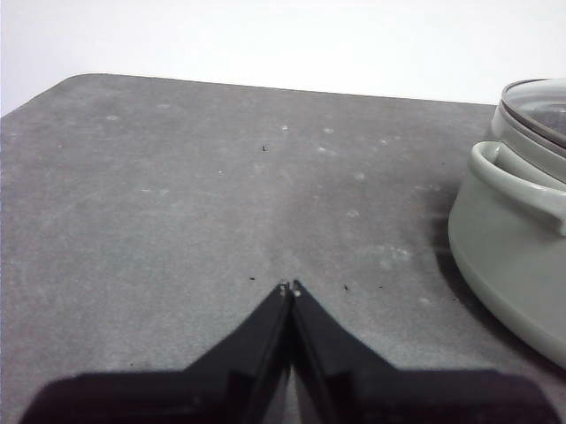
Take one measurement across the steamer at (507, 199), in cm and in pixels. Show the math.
Actual size ≈ 18.0 cm
Edges: (507, 86), (507, 327)
Size in the image = 327 − 86 = 241 px
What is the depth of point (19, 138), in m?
0.473
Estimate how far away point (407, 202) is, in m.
0.429
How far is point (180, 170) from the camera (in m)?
0.445
